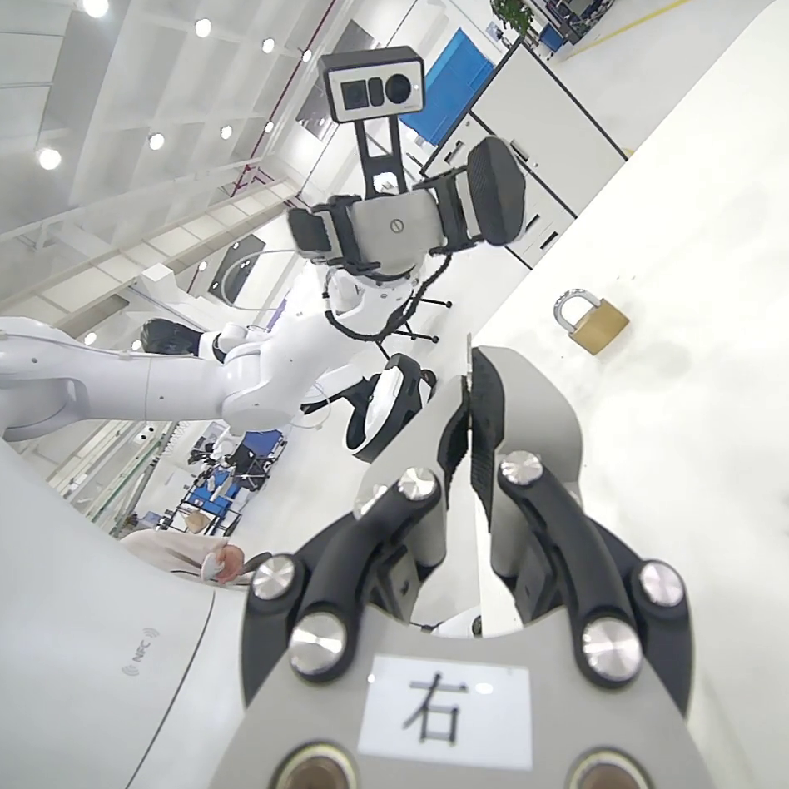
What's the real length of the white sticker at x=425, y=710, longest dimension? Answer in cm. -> approx. 2.2 cm
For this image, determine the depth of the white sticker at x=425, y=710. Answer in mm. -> approx. 51 mm
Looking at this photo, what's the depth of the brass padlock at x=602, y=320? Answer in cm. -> approx. 34.5 cm
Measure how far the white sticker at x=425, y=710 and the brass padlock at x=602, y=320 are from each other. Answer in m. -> approx. 0.336 m
